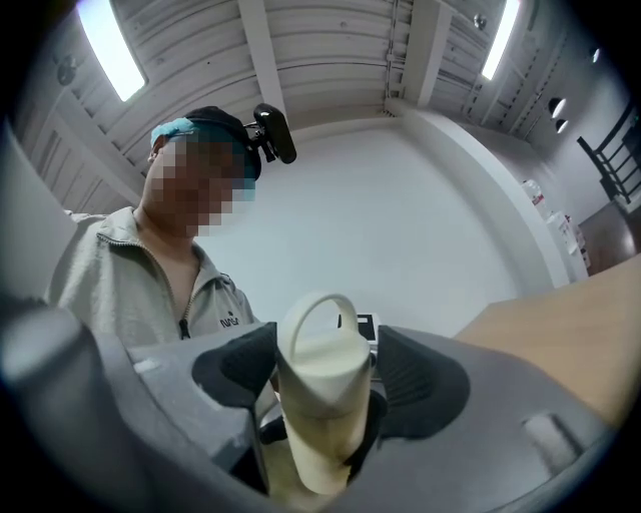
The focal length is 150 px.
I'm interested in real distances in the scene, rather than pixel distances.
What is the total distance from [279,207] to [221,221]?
1.427 feet

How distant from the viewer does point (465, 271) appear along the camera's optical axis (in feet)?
2.22

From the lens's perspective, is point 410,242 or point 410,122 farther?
point 410,122

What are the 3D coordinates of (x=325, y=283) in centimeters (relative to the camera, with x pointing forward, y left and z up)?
(71.8, 0.2, -14.4)

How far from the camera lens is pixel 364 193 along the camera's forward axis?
2.940 ft

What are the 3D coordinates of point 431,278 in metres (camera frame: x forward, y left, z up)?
(0.685, -0.543, -0.128)

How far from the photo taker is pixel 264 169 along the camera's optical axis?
3.481 feet

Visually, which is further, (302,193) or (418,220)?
(302,193)

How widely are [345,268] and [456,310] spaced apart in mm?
631

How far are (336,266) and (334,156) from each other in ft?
2.81

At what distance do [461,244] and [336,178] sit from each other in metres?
0.90

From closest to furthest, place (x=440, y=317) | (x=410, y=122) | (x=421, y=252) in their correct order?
(x=440, y=317) < (x=421, y=252) < (x=410, y=122)

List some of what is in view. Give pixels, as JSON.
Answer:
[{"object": "lid", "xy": [318, 354]}]

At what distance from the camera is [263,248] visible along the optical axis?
2.658 ft

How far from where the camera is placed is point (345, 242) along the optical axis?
0.79 m

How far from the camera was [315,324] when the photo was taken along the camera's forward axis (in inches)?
25.50

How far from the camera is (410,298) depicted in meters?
0.66

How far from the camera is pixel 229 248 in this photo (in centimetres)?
83.2
